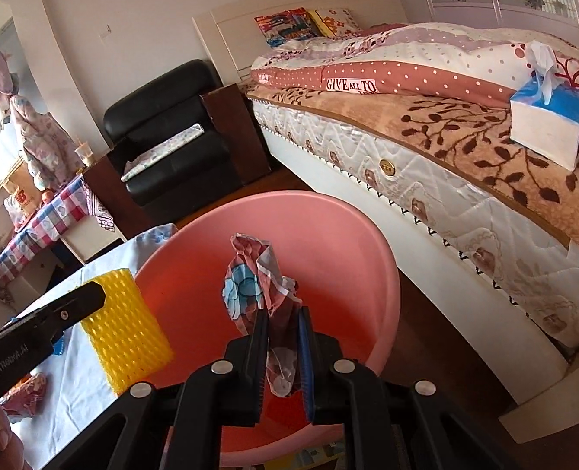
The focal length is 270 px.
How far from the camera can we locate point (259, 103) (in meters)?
1.095

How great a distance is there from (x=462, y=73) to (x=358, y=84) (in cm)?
24.9

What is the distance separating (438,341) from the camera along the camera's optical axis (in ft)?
1.644

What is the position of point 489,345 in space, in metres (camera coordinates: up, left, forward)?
(-0.202, -0.382, 0.366)

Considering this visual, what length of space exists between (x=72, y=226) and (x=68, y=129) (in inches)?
31.55

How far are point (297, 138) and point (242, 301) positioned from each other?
0.832 m

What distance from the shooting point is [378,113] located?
1.426ft

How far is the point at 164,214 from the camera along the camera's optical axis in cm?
132.4

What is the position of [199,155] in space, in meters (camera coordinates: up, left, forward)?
(0.399, 0.440, 1.231)

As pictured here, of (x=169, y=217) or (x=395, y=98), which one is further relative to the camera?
(x=169, y=217)

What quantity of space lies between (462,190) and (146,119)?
1.782 metres

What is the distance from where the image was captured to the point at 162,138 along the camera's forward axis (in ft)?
4.852

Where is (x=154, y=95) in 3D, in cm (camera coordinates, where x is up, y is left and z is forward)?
(94.0, 88.1, 142.7)

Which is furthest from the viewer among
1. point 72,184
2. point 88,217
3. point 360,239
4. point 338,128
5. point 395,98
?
point 88,217

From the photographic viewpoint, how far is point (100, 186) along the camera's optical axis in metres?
1.116

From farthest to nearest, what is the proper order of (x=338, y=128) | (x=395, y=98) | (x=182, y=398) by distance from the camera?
1. (x=338, y=128)
2. (x=395, y=98)
3. (x=182, y=398)

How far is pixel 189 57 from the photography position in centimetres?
150.2

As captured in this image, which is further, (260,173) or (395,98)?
(260,173)

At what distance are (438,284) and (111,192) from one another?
1.440m

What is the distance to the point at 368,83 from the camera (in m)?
0.470

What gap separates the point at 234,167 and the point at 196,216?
0.326m

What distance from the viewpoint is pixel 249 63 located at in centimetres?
156.0
